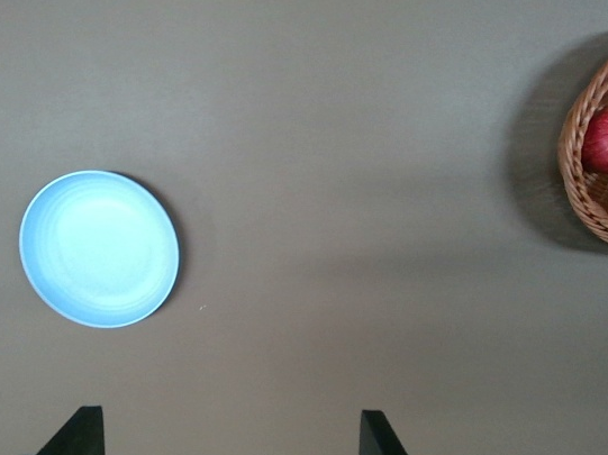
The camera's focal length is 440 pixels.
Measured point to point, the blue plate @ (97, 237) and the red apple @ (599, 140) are 22.6 inches apart.
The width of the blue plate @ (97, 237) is 7.8 inches.
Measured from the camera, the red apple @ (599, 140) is 17.5 inches away.
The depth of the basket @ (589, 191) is 20.0 inches.
